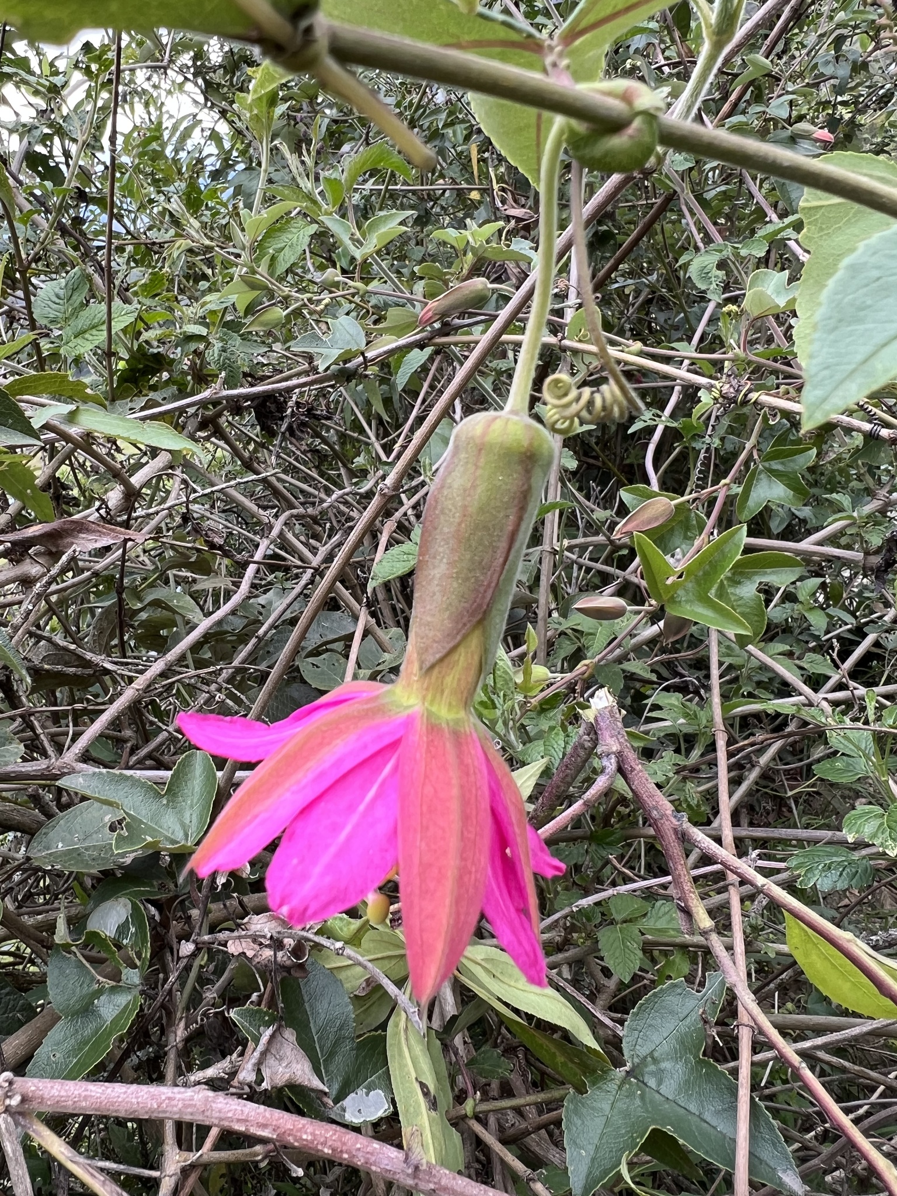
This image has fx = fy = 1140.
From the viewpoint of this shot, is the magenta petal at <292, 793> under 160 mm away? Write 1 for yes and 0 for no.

0

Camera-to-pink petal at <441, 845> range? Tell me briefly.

Approximately 228 mm.

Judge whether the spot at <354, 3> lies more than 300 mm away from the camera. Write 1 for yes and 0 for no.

0

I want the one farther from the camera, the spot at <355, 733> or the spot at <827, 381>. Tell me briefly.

The farther one is the spot at <355, 733>.

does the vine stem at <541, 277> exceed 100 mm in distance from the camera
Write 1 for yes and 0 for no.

1

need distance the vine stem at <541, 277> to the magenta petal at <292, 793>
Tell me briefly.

They're about 117 mm apart.

